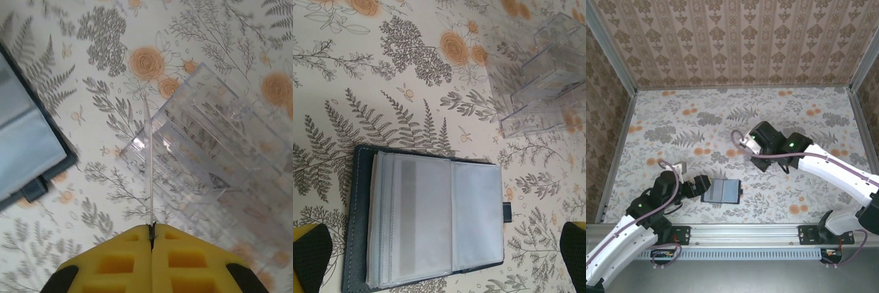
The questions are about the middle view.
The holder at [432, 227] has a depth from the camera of 0.192m.
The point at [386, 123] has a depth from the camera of 0.200m.
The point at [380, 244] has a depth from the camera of 0.168m.
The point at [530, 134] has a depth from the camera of 0.330m.
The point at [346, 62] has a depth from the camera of 0.190m.
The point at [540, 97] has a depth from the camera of 0.300m.
